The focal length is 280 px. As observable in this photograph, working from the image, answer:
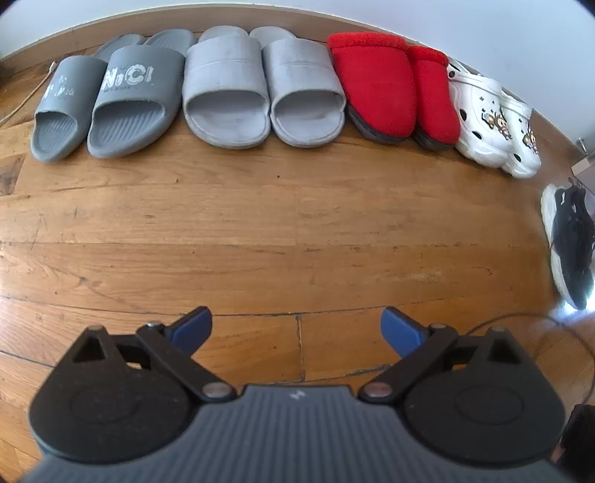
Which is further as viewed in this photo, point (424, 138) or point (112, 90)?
point (424, 138)

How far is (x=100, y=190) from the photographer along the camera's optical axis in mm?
246

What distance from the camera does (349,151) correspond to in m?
0.336

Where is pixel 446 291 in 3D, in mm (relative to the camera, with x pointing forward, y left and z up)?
(305, -183, -67)

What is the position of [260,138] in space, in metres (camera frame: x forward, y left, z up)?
(0.292, 0.042, 0.110)

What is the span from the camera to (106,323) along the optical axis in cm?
20.8

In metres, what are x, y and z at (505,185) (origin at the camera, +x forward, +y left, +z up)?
(0.415, -0.393, 0.101)

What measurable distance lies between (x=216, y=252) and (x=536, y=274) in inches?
20.86

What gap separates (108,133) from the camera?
0.248 m

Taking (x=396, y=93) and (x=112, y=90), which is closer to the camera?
(x=112, y=90)

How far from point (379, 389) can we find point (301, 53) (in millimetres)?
349

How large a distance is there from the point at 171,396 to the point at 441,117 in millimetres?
419

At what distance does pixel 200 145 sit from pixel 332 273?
0.203m

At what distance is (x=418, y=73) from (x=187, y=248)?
37.7 centimetres

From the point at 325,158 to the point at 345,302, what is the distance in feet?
0.555

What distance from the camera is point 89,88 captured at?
0.234 m

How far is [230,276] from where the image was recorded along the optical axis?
25.3 centimetres

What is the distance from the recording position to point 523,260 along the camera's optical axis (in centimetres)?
36.8

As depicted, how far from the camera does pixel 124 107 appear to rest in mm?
254

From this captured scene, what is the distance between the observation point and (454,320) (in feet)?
0.970

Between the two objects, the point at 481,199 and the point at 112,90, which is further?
the point at 481,199
